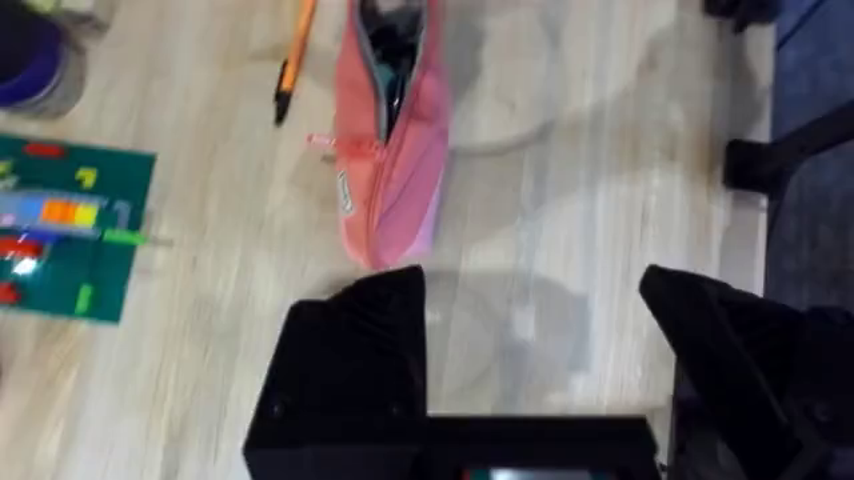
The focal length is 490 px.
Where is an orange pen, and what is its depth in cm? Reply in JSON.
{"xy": [291, 64], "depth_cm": 45.3}
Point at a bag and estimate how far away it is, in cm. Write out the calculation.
Position in the image: (383, 191)
Edges: (335, 134), (447, 134)
Size in the image = 447 - 335 = 112 px
Real size: about 8.8 cm
Distance from the camera = focal length * real size / size in the image = 490 * 8.8 / 112 = 38.5 cm
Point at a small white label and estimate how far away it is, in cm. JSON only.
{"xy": [344, 202], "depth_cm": 38.0}
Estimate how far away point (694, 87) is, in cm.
45.6
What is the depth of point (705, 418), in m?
0.390
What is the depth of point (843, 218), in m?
1.200
